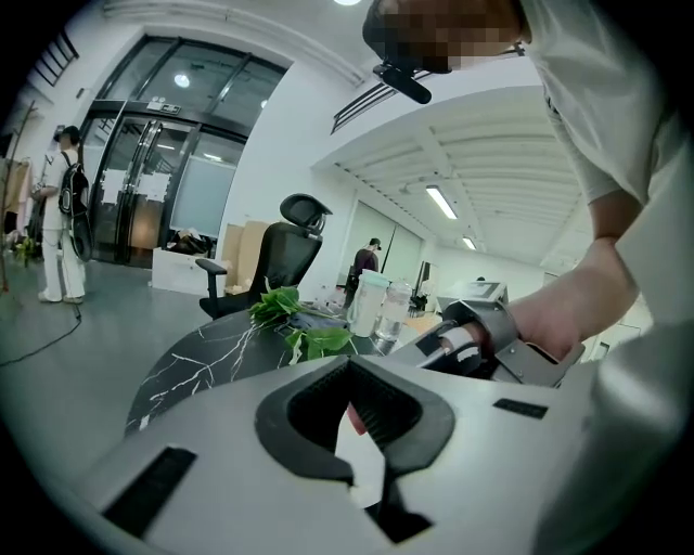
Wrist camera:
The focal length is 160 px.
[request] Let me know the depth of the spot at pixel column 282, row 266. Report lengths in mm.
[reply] 839 mm
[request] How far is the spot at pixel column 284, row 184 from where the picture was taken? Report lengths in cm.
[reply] 251.4 cm
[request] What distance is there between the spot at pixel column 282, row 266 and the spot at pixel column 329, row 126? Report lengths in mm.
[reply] 3431 mm
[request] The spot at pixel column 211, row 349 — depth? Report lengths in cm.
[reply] 24.4 cm
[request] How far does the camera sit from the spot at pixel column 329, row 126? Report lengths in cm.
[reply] 257.8 cm
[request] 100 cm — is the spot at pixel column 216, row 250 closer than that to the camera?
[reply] nope
